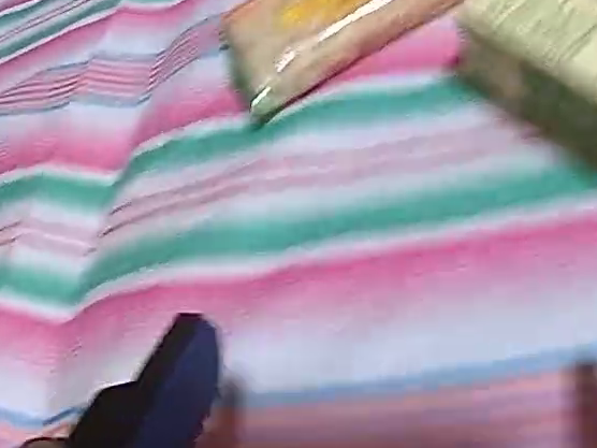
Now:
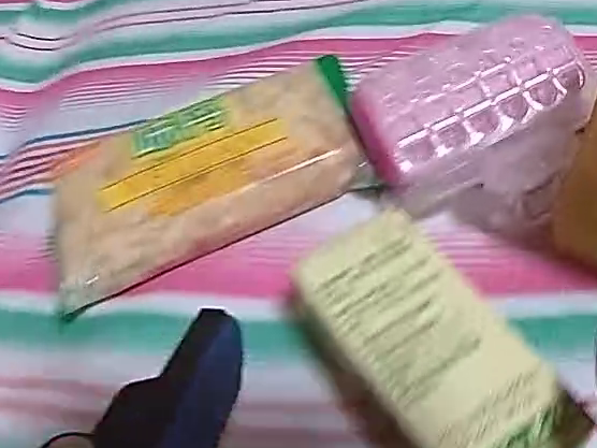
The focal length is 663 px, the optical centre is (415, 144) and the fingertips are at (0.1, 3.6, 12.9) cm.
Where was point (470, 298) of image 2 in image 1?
out of view
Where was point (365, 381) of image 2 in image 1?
[532, 60]
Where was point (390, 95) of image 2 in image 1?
out of view
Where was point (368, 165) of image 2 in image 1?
out of view
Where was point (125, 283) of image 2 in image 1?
[306, 85]
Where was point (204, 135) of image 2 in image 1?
out of view
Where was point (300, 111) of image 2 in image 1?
out of view
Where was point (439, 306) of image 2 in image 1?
[576, 0]
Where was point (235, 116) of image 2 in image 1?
out of view
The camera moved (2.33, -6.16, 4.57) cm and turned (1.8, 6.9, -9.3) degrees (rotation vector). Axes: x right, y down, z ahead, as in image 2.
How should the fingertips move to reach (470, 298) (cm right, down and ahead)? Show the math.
In image 1: out of view, so can't triangulate
Estimated depth ≈ 13.8 cm
Right of the camera = (x − centre x) × depth ÷ focal length = (470 − 415) × 13.8 ÷ 663 = 1.1 cm
Down from the camera = (y − centre y) × depth ÷ focal length = (298 − 144) × 13.8 ÷ 663 = 3.2 cm
Offset = (right, down, depth) − fingertips = (1.1, 3.2, 13.8) − (0.1, 3.6, 12.9) = (1.0, -0.4, 0.9) cm
Between the fingers? maybe
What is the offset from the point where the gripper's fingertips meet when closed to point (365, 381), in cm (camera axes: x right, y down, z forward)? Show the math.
In image 1: (532, 60)
Lens distortion: small
Corrected for the turn = (532, 60) rotated by (-1.8, -6.9, 9.3) degrees = (461, 95)
Shift in y = 95 − 381 = -286 px
Pixels from centre = 95 − 144 = -49 px
Depth = (focal length × move down − pixels from centre × move ahead) ÷ shift = (663 × (-6.16) − (-49) × 4.57) ÷ (-286) = (-4084.08 − (-223.93)) ÷ (-286) = -3860.15 ÷ (-286) = 13.5 cm
Right of the camera ≈ -1.1 cm
Down from the camera ≈ 5.1 cm
Offset = (right, down, depth) − fingertips = (-1.1, 5.1, 13.5) − (0.1, 3.6, 12.9) = (-1.2, 1.5, 0.6) cm
Between the fingers? maybe
